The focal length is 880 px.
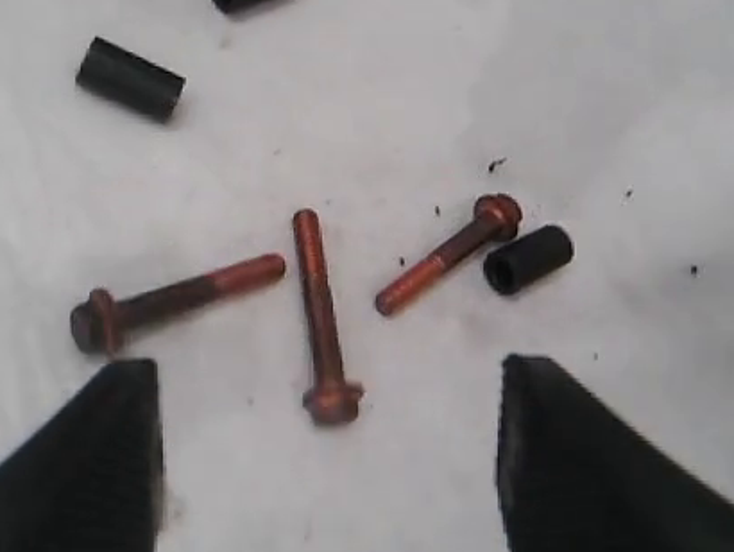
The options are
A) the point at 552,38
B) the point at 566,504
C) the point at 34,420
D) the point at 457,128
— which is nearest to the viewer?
the point at 566,504

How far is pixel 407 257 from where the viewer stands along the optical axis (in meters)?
0.327

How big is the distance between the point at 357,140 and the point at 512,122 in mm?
80

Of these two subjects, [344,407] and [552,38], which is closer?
[344,407]

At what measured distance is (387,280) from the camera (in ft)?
1.050

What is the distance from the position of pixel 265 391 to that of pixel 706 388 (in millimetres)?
194

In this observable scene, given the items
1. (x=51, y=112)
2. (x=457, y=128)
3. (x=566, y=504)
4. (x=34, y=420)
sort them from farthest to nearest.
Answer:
(x=457, y=128), (x=51, y=112), (x=34, y=420), (x=566, y=504)

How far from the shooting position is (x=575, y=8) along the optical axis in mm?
421

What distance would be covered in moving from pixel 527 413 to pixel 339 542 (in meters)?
0.187

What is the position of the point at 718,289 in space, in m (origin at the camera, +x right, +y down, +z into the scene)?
(0.154, 0.005, 0.402)

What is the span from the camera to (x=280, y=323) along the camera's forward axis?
29.4 centimetres

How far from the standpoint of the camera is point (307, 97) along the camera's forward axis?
32.9 centimetres

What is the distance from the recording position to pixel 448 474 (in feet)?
1.009

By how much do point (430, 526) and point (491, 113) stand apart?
16.9cm

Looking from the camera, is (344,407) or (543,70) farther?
(543,70)

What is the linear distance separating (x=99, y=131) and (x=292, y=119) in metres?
0.073

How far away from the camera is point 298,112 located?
325 mm

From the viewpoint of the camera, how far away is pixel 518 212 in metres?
0.342

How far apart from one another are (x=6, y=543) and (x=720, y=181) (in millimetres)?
410

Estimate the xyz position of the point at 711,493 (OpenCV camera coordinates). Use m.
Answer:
(0.032, 0.020, 0.088)

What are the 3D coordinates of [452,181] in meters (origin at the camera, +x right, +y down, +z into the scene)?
(0.034, -0.037, 0.350)

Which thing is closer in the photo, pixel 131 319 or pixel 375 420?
pixel 131 319

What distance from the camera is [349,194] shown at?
32.4 centimetres
